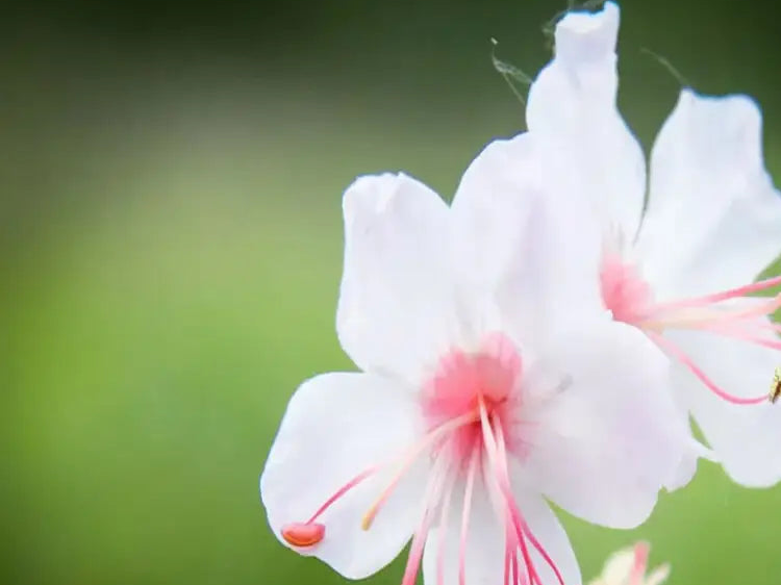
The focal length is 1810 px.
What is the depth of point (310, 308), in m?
0.133
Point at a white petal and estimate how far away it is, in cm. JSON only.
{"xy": [591, 119], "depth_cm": 9.6}
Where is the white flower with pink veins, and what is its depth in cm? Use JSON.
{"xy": [473, 422], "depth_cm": 9.4}
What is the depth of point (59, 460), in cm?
13.2
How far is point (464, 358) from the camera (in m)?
0.092
